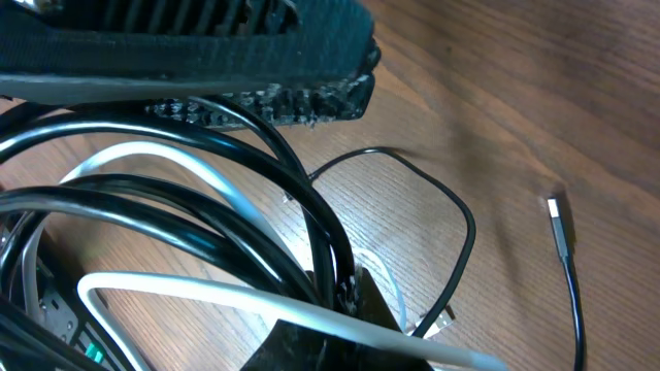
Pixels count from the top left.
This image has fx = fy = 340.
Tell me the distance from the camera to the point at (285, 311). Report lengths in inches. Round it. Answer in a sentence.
It's roughly 3in from the lens.
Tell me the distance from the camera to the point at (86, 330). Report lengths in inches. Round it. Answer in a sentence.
It's roughly 15in from the lens.
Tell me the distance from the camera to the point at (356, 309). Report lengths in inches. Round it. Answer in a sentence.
It's roughly 3in from the lens.
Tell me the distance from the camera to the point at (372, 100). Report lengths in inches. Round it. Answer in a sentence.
It's roughly 11in from the lens.
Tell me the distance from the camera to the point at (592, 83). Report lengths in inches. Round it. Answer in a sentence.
It's roughly 9in from the lens.
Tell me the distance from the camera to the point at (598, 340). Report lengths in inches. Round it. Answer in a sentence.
It's roughly 9in from the lens.
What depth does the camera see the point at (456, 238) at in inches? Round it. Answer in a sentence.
It's about 10in away.
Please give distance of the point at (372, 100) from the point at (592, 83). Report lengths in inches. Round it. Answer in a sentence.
My estimate is 6in.
